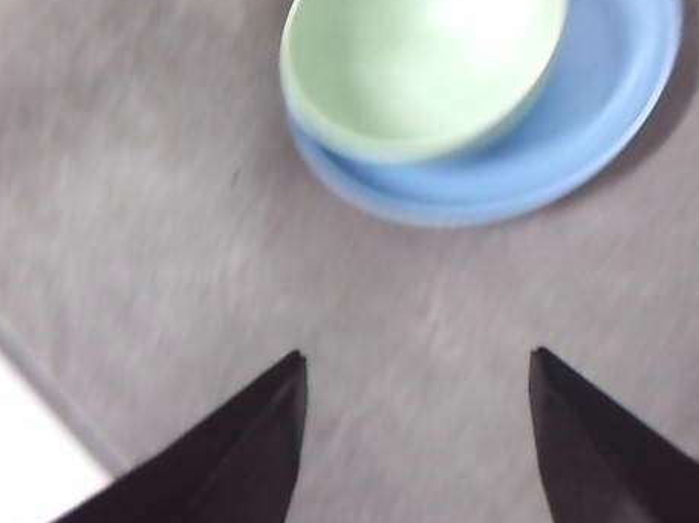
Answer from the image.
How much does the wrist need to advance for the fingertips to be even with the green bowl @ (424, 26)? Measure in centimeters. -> roughly 28.4 centimeters
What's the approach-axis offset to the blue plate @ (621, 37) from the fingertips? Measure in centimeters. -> roughly 24.1 centimeters
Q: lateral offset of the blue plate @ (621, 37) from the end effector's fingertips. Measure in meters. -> 0.101 meters right
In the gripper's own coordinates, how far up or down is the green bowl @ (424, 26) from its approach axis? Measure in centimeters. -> 2.8 centimeters up
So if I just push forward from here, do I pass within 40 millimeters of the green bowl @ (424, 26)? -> yes
